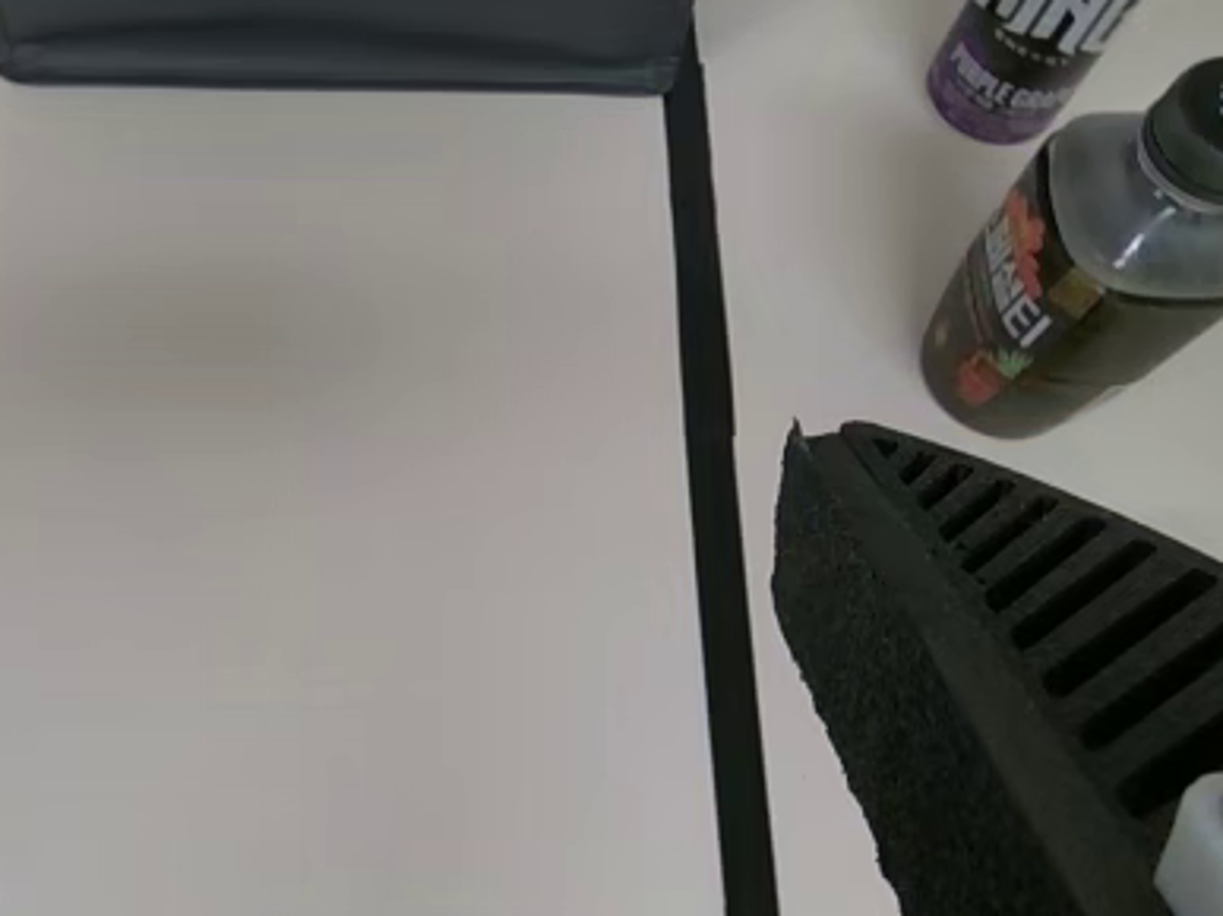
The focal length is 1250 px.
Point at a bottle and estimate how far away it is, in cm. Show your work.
Location: (1126, 241)
Edge pixels: (1047, 147), (1190, 340)
Apparent size = sqrt((1190 - 1047)**2 + (340 - 147)**2) = 240 px
True size ~ 7.5 cm
Distance = focal length * true size / apparent size = 1250 * 7.5 / 240 = 39.1 cm
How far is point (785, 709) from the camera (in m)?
0.43
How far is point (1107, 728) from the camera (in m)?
0.08
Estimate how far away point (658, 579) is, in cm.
44.7
